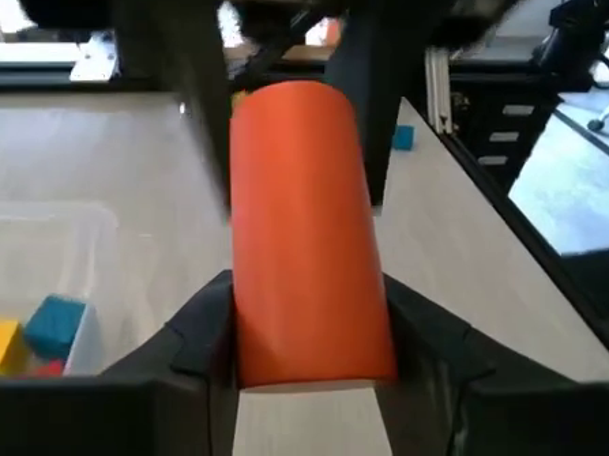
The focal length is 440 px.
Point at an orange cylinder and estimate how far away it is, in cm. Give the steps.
Location: (307, 232)
Opposite edges: (233, 237), (374, 229)
Size in pixels = √((374 − 233)² + (237 − 229)²) = 141 px
True size ≈ 2.8 cm
Distance = focal length × true size ÷ size in pixels = 440 × 2.8 ÷ 141 = 8.7 cm
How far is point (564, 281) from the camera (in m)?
0.344
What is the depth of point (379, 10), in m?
0.131
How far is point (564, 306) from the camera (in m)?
0.327
